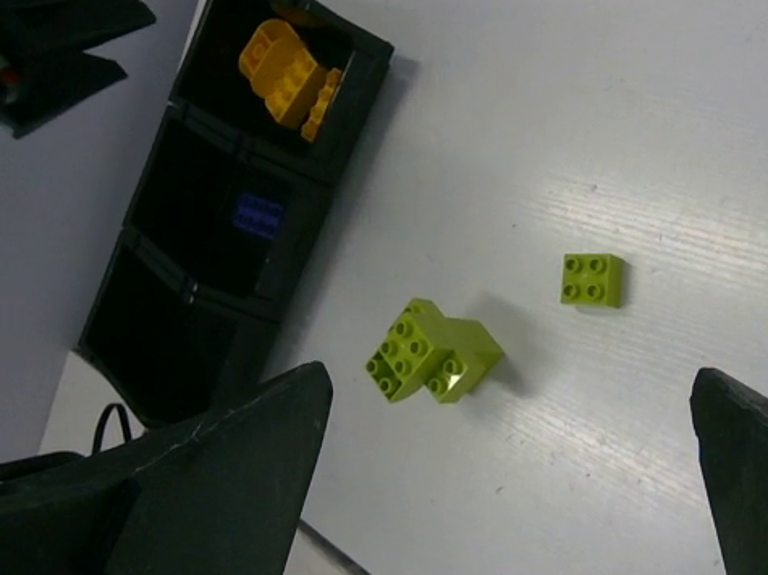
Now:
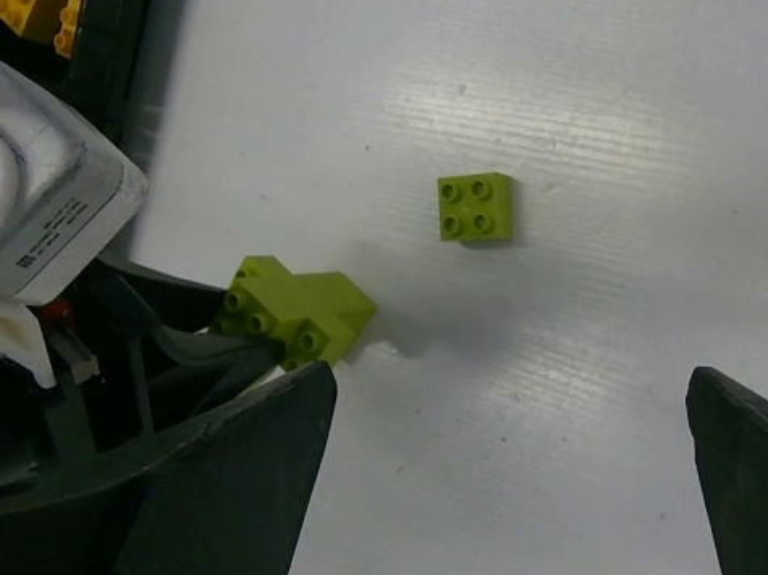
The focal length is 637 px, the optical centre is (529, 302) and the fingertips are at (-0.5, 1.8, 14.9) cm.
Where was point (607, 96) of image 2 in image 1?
[708, 203]
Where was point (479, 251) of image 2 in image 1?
[589, 315]
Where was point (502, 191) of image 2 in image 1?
[614, 268]
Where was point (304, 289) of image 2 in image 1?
[452, 329]
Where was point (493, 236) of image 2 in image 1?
[602, 304]
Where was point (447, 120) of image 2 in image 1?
[578, 210]
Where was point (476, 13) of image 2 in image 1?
[612, 132]
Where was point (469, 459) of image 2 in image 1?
[557, 488]
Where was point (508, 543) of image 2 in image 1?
[579, 567]
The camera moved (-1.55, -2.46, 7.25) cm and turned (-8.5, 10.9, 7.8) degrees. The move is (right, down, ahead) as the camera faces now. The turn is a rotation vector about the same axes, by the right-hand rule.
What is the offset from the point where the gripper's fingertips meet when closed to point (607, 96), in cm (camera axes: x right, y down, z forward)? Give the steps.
In image 1: (708, 203)
Lens distortion: small
Corrected for the turn = (708, 203) rotated by (8.5, -10.9, -7.8) degrees = (565, 93)
Shift in x = 565 − 607 = -42 px
Pixels from centre = 565 − 529 = 36 px
Depth = (focal length × move right − pixels from centre × move ahead) / shift = (637 × (-1.55) − 36 × 7.25) / (-42) = (-987.35 − 261) / (-42) = -1248.35 / (-42) = 29.7 cm
Right of the camera = (x − centre x) × depth / focal length = (607 − 529) × 29.7 / 637 = 3.6 cm
Down from the camera = (y − centre y) × depth / focal length = (96 − 302) × 29.7 / 637 = -9.6 cm
Offset = (right, down, depth) − fingertips = (3.6, -9.6, 29.7) − (-0.5, 1.8, 14.9) = (4.1, -11.4, 14.8) cm
Between the fingers? no
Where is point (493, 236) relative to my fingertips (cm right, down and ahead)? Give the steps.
In image 1: (602, 304)
Lens distortion: small
Corrected for the turn = (602, 304) rotated by (8.5, -10.9, -7.8) degrees = (474, 207)
Shift in y = 207 − 236 = -29 px
Pixels from centre = 207 − 302 = -95 px
Depth = (focal length × move down − pixels from centre × move ahead) / shift = (637 × (-2.46) − (-95) × 7.25) / (-29) = (-1567.02 − (-688.75)) / (-29) = -878.27 / (-29) = 30.3 cm
Right of the camera = (x − centre x) × depth / focal length = (493 − 529) × 30.3 / 637 = -1.7 cm
Down from the camera = (y − centre y) × depth / focal length = (236 − 302) × 30.3 / 637 = -3.1 cm
Offset = (right, down, depth) − fingertips = (-1.7, -3.1, 30.3) − (-0.5, 1.8, 14.9) = (-1.2, -4.9, 15.4) cm
Between the fingers? no
